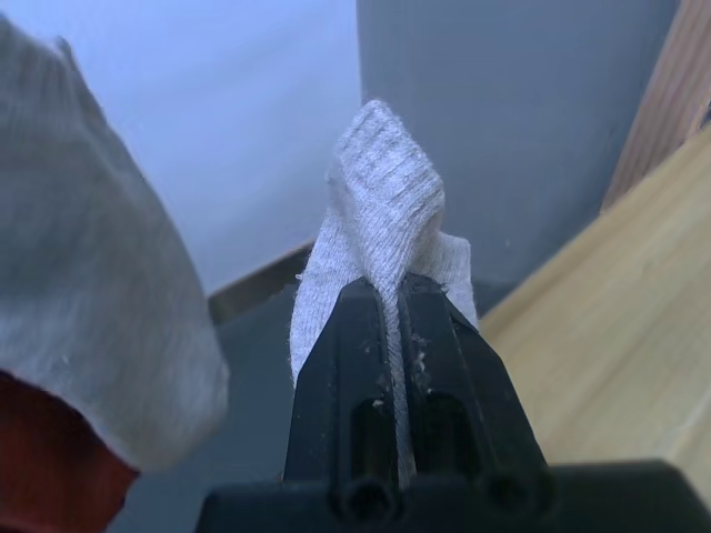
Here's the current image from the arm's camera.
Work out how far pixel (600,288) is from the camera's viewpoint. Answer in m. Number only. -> 0.246
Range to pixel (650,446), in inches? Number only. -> 7.2
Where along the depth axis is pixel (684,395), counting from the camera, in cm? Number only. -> 19.9
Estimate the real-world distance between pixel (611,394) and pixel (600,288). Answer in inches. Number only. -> 2.7
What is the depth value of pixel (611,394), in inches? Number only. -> 7.9
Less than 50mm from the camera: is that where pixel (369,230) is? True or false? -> False
